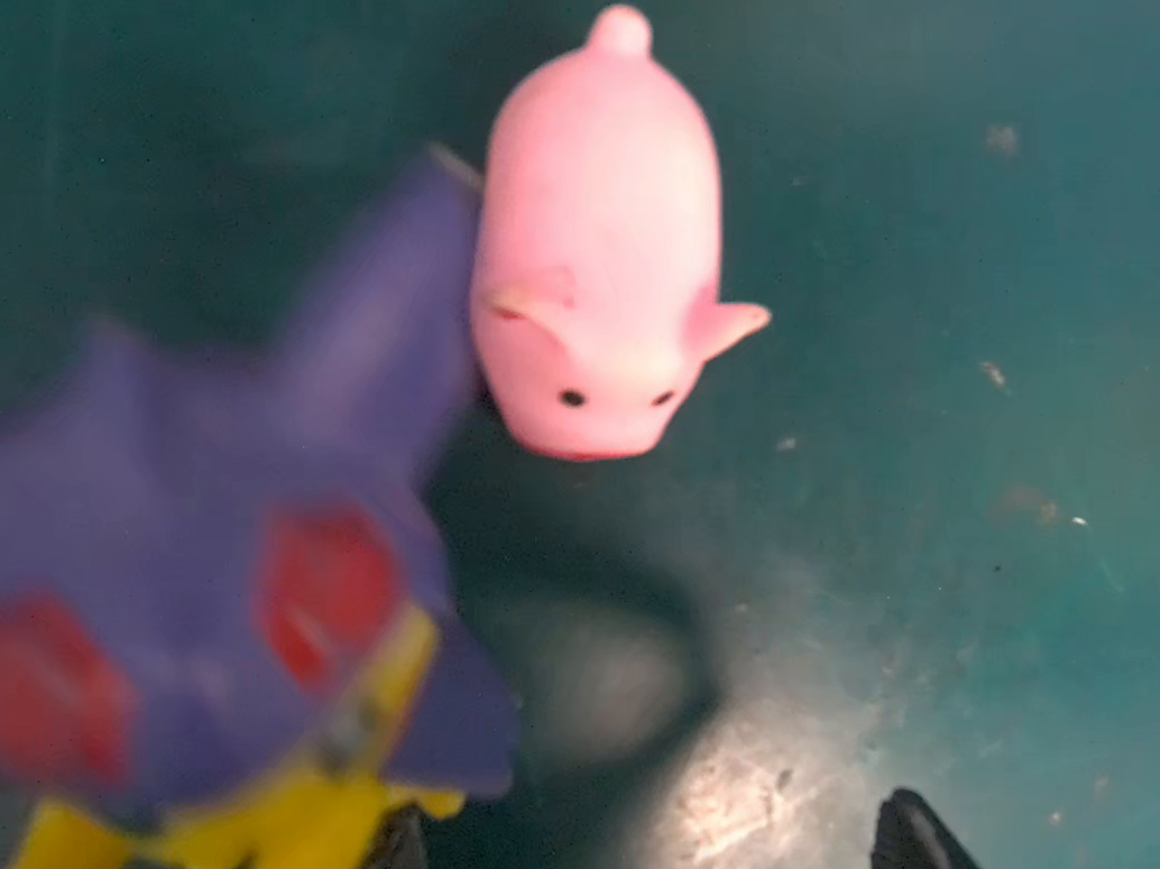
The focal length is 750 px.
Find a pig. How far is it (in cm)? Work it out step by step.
Position in the image: (599, 251)
Edges: (471, 280), (721, 200)
Apparent size = √((721 - 471)² + (280 - 200)²) = 262 px
Real size ≈ 3.1 cm
Depth = focal length · real size / apparent size = 750 · 3.1 / 262 = 8.9 cm
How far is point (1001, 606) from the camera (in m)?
0.130
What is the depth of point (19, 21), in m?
0.086
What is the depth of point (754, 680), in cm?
11.5
